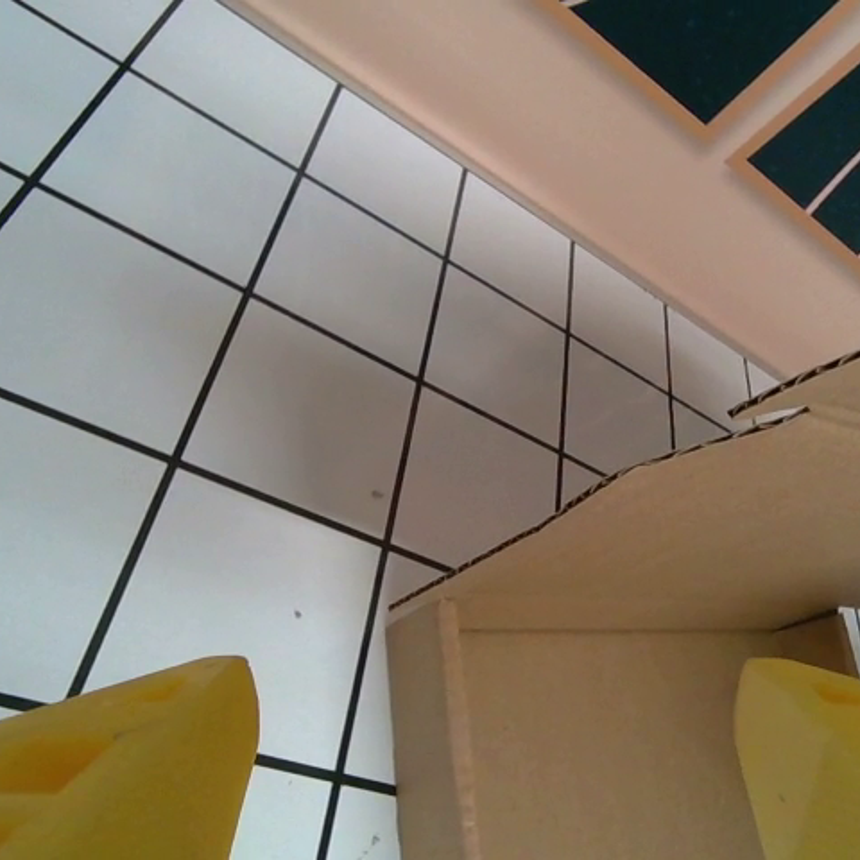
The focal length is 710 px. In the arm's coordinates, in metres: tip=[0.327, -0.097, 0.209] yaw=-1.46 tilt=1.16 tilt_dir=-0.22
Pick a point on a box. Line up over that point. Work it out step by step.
Box: at (567, 667)
Where the gripper would land: (130, 815)
Gap right in the picture ~ 0.187 m
Gap up in the picture ~ 0.076 m
Picture right, in the arm's axes = (cos(yaw), sin(yaw)) = (cos(-1.46), sin(-1.46)) = (0.111, -0.994)
Picture up, in the arm's axes = (-sin(yaw), cos(yaw)) = (0.994, 0.111)
Move = gap right * picture right + gap up * picture up = 0.187 * (0.111, -0.994) + 0.076 * (0.994, 0.111) = (0.096, -0.177) m
Target = tip + move = (0.327, -0.097) + (0.096, -0.177) = (0.423, -0.274) m
Length of the move = sqrt(0.096**2 + (-0.177)**2) = 0.201 m
Lined up before the move (within 0.02 m)? 0.201 >= 0.02, so no
